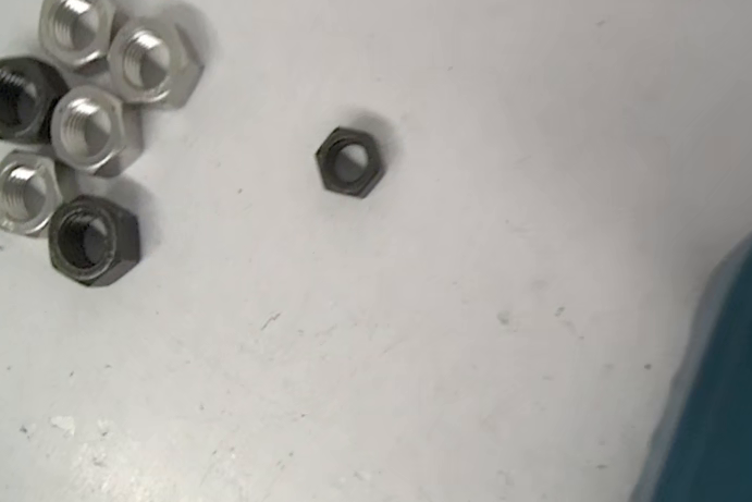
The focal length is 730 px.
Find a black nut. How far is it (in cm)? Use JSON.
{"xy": [96, 246], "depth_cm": 22.9}
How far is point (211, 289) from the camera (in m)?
0.226
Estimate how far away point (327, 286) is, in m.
0.221
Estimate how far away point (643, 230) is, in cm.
20.8
